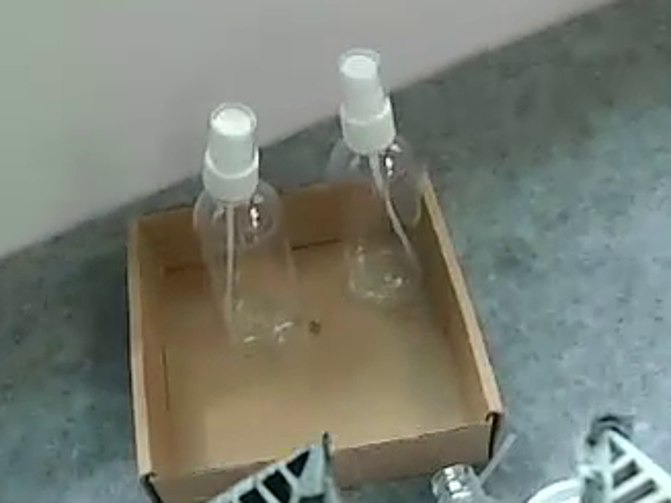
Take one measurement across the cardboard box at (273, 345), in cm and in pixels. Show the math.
True size ≈ 14.7 cm
Edges: (132, 370), (472, 312)
Apparent size = √((472 − 132)² + (370 − 312)²) = 345 px
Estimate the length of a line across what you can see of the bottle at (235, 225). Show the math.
True size ≈ 3.7 cm
Edges: (198, 233), (281, 217)
Apparent size = √((281 − 198)² + (233 − 217)²) = 85 px
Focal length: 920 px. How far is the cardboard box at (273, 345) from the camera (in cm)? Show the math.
Depth = focal length × true size ÷ apparent size = 920 × 14.7 ÷ 345 = 39.2 cm
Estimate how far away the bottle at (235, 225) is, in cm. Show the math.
Depth = focal length × true size ÷ apparent size = 920 × 3.7 ÷ 85 = 40.0 cm
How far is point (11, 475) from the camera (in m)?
0.411
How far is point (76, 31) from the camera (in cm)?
46.4
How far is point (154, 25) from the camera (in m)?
0.486
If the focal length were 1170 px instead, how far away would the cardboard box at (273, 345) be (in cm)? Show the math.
Depth = focal length × true size ÷ apparent size = 1170 × 14.7 ÷ 345 = 49.9 cm
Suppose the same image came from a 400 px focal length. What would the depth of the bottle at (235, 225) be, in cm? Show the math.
Depth = focal length × true size ÷ apparent size = 400 × 3.7 ÷ 85 = 17.4 cm
